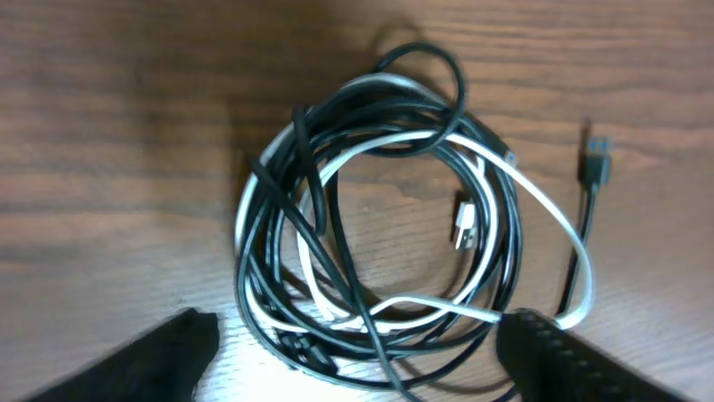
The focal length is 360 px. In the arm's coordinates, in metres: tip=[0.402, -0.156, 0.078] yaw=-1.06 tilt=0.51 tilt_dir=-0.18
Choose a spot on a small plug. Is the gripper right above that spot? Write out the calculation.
Small plug: at (464, 233)
Where the gripper would land: (299, 260)
Gap right in the image ≈ 0.093 m
Gap up in the image ≈ 0.009 m
Image right, in the arm's axes = (cos(yaw), sin(yaw)) = (cos(-1.06), sin(-1.06)) = (0.489, -0.872)
Image up, in the arm's axes = (-sin(yaw), cos(yaw)) = (0.872, 0.489)
Move = gap right · image right + gap up · image up = 0.093 · (0.489, -0.872) + 0.009 · (0.872, 0.489) = (0.053, -0.077) m
New position = tip + move = (0.402, -0.156) + (0.053, -0.077) = (0.455, -0.233) m
Distance to move = √(0.053² + (-0.077)²) = 0.093 m
Lined up (within 0.02 m)? 0.093 ≥ 0.02, so no
